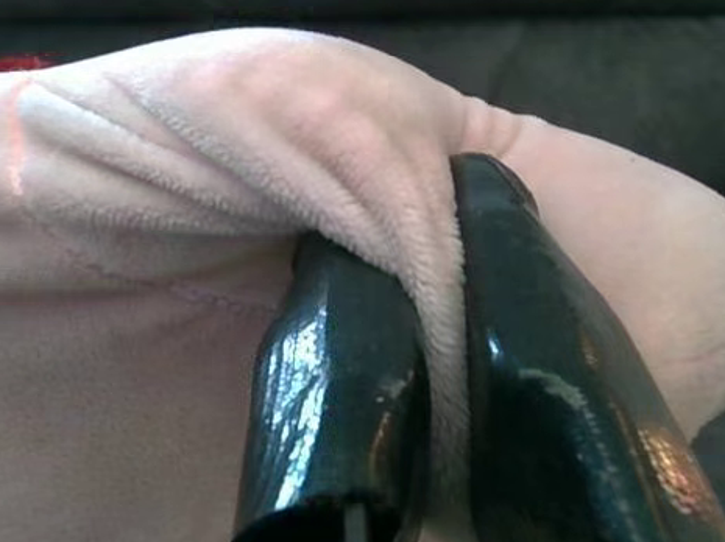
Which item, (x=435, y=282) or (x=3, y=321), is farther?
(x=3, y=321)

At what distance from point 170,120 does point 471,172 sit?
0.037 meters

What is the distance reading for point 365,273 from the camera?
2.49 inches

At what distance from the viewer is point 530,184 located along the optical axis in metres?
0.097

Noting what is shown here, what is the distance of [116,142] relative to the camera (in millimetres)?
75

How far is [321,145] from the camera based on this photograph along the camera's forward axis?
0.225 ft

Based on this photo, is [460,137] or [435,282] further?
[460,137]

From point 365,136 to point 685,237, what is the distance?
58 millimetres

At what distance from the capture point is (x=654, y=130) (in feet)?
2.138

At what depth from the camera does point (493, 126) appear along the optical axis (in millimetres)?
104

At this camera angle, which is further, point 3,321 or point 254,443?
point 3,321

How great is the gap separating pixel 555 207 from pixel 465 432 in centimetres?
4.6

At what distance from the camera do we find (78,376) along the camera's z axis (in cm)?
9.2

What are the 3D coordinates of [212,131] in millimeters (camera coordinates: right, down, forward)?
(-17, -16, 70)

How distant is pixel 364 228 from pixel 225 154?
0.060 feet

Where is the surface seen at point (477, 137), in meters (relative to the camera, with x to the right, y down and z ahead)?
(0.018, -0.021, 0.096)

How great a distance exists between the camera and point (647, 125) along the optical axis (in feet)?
2.138

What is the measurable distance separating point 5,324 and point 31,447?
0.067ft

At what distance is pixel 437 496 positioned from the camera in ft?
0.212

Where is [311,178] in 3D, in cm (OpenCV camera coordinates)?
(-0.6, -1.0, 6.7)
